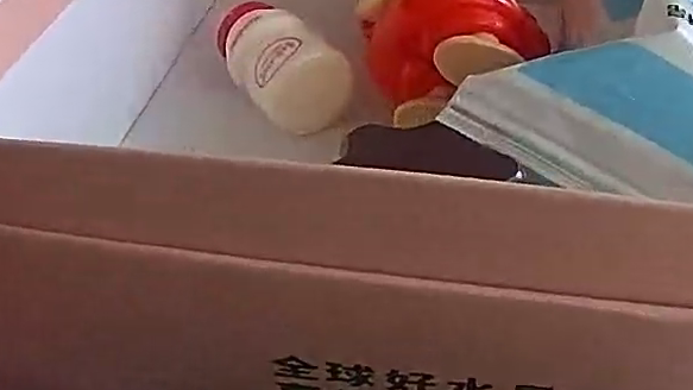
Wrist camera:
If you stood where the camera is, facing the same way, which way, right or left, would you turn your head to look straight at the pink box located at (451, 326)? -> right
A person stands across from the camera looking straight at it. To that person, is the small white bottle located at (284, 67) on the right or left side of the blue-white packet located at (687, 101)? -> right
From the viewpoint of someone standing in front of the camera but facing toward the lens, on which side, left or right, does the small white bottle located at (284, 67) sit relative to the blue-white packet located at (687, 101)? -> right
